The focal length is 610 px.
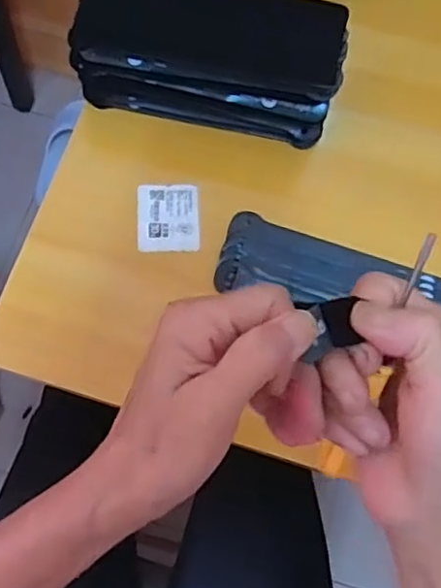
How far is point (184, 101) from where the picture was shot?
0.506 meters

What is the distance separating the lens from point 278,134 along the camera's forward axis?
0.505 m

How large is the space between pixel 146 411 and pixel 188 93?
1.113 feet

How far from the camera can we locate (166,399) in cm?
22.9

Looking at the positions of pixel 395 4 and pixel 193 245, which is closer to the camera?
pixel 193 245

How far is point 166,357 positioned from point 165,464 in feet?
0.131

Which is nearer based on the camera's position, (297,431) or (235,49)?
(297,431)

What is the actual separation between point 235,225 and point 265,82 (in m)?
0.114

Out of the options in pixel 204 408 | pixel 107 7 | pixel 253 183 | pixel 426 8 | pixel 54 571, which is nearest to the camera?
pixel 204 408

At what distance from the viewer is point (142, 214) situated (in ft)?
1.586

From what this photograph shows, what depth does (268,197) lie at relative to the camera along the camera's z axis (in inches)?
21.98

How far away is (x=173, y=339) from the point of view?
0.239 m

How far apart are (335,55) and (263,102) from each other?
0.064 metres

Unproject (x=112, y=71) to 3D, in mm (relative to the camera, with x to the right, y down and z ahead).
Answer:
(-86, -178, 475)

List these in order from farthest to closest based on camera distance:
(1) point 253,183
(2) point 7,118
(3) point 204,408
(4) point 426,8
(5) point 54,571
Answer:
(2) point 7,118, (4) point 426,8, (1) point 253,183, (5) point 54,571, (3) point 204,408

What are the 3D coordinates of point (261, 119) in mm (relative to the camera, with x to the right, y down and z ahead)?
(33, -143, 497)

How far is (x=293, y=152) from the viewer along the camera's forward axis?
570 mm

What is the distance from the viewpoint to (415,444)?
24.8 cm

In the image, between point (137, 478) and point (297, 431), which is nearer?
point (137, 478)

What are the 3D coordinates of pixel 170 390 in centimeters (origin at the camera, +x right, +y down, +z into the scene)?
(-1.9, 3.6, 23.0)

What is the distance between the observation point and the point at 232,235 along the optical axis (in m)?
0.482

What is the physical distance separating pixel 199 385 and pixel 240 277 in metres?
0.247

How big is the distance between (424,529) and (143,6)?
0.403m
